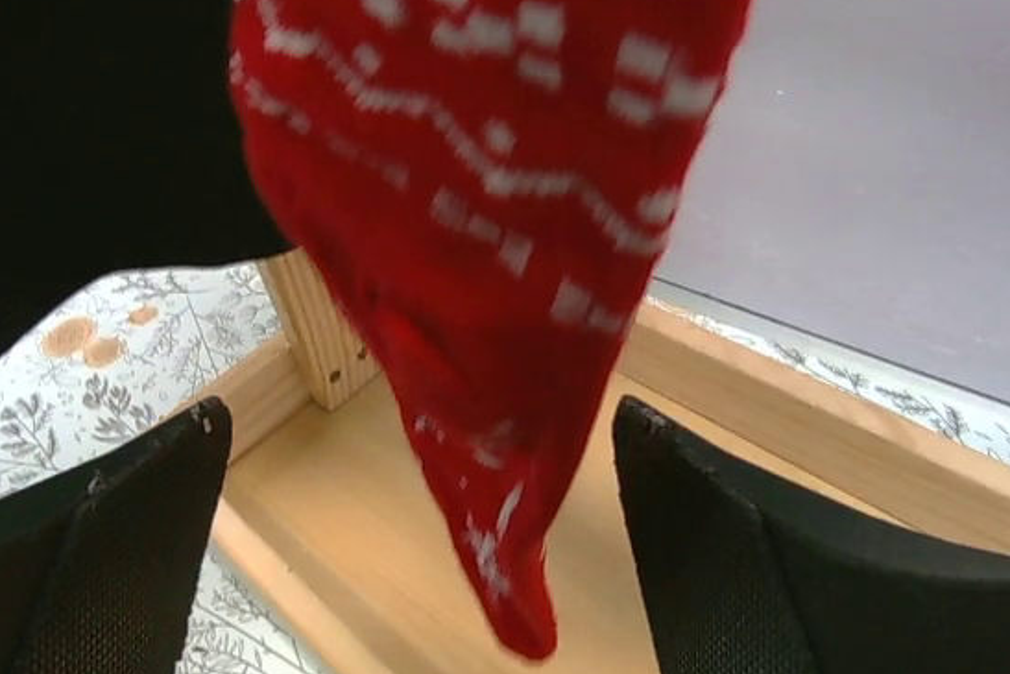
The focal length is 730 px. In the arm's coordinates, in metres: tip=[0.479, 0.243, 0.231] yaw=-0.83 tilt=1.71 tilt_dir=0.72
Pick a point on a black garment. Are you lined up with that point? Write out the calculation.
Black garment: at (41, 132)
Where the gripper would land if it went straight down: below the picture
Offset right in the picture ≈ -0.106 m
Offset up in the picture ≈ 0.093 m
Picture right, in the arm's axes = (cos(yaw), sin(yaw)) = (cos(-0.83), sin(-0.83)) = (0.675, -0.738)
Picture up, in the arm's axes = (-sin(yaw), cos(yaw)) = (0.738, 0.675)
Move = offset right · picture right + offset up · picture up = -0.106 · (0.675, -0.738) + 0.093 · (0.738, 0.675) = (-0.003, 0.141) m
New position = tip + move = (0.479, 0.243) + (-0.003, 0.141) = (0.476, 0.384) m
Length of the move = √((-0.003)² + 0.141²) = 0.141 m
Lined up (within 0.02 m)? 0.141 ≥ 0.02, so no
